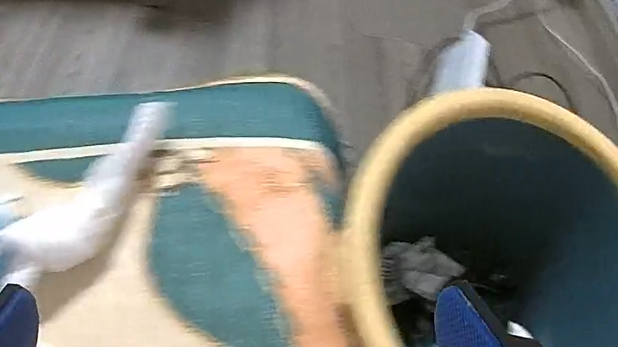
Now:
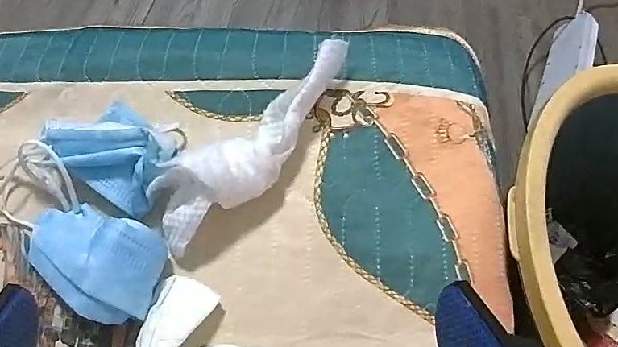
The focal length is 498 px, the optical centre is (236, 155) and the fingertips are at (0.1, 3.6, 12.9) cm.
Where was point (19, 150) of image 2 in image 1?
out of view
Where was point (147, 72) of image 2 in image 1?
out of view
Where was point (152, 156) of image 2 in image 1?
out of view
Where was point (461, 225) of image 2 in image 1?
[287, 274]
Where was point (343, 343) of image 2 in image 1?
out of view
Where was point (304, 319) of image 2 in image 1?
out of view
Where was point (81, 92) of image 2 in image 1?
out of view
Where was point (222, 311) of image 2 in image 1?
out of view
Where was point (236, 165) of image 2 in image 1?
[61, 232]
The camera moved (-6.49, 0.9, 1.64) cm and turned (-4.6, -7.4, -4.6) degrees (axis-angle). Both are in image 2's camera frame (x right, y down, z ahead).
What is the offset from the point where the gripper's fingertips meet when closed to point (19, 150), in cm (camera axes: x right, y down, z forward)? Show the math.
Same point in image 1: out of view, so can't triangulate
Estimated depth ~ 27.5 cm
Right of the camera ~ -12.8 cm
Down from the camera ~ -0.3 cm
From the fingertips = (right, down, depth) - fingertips = (-12.8, -0.3, 27.5) - (0.1, 3.6, 12.9) = (-12.9, -3.9, 14.6) cm
Between the fingers? no
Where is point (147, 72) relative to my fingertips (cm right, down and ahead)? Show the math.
Same point in image 1: out of view, so can't triangulate
Estimated depth ~ 31.6 cm
Right of the camera ~ -5.8 cm
Down from the camera ~ -5.4 cm
From the fingertips = (right, down, depth) - fingertips = (-5.8, -5.4, 31.6) - (0.1, 3.6, 12.9) = (-5.9, -9.0, 18.7) cm
Between the fingers? no
